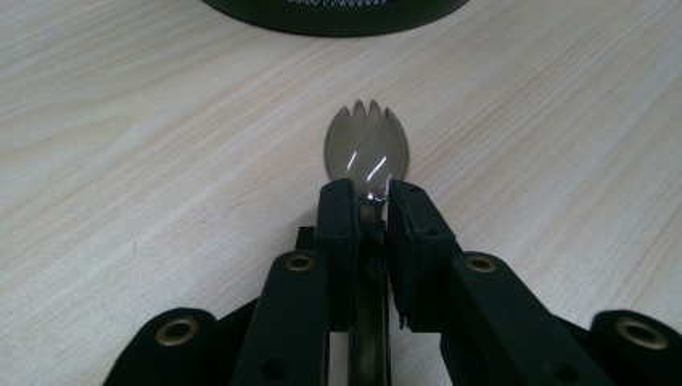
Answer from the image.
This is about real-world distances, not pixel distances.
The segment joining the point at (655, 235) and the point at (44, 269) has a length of 198 mm.
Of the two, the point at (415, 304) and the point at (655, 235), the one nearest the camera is the point at (415, 304).
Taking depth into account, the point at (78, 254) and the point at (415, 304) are 104 mm apart.
